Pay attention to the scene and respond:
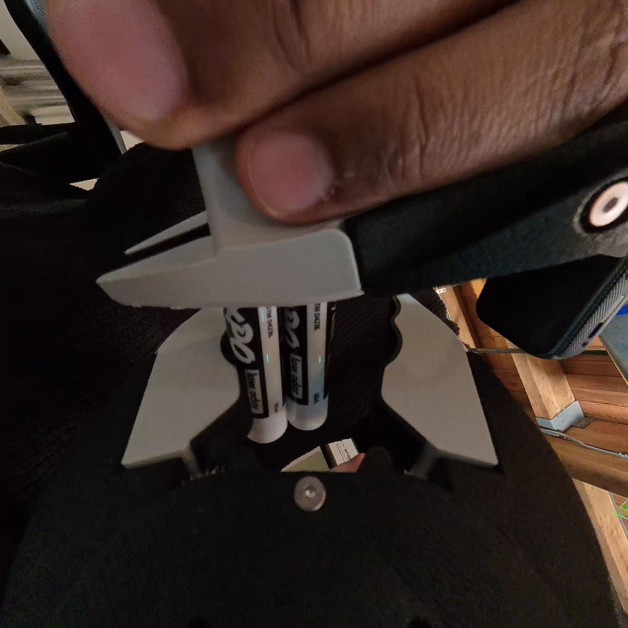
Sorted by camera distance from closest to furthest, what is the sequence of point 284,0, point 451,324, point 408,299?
1. point 284,0
2. point 408,299
3. point 451,324

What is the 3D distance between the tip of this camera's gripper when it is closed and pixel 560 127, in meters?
0.116

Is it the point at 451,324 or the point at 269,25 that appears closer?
the point at 269,25

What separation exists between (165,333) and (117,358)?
27 millimetres

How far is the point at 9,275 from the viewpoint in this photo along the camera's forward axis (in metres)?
0.133

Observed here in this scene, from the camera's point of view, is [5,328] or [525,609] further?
[5,328]

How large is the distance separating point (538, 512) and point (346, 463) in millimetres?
178

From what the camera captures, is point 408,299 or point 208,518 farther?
point 408,299

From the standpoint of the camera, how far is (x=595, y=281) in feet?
0.305

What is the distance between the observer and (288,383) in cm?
9.7

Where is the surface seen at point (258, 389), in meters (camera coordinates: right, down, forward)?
(-0.019, 0.025, 0.088)

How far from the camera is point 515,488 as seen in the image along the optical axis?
55 mm

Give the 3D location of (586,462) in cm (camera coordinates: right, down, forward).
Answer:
(238.8, 130.1, 231.1)

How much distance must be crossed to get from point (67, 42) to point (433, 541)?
8.2 centimetres

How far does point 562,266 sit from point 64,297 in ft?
0.758

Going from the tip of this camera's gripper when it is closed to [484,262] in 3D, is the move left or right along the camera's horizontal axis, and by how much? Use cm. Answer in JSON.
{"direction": "right", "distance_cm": 2.9}

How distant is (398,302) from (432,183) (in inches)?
3.26

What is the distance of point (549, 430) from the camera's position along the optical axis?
2.942 meters

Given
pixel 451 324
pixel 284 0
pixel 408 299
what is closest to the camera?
pixel 284 0

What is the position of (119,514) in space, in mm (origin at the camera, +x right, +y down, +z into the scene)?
(-37, 38, 50)

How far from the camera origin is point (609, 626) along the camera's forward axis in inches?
1.53

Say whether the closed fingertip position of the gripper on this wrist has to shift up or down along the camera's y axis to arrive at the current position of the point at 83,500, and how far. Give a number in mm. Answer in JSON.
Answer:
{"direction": "down", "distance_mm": 46}

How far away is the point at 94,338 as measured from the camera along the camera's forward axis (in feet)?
0.450

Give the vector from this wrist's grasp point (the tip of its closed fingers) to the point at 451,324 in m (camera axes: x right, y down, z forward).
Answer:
(0.134, 0.019, 0.108)

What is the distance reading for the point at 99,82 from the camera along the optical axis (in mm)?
29

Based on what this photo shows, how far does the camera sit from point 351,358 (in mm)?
180

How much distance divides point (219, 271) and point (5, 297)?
0.510 feet
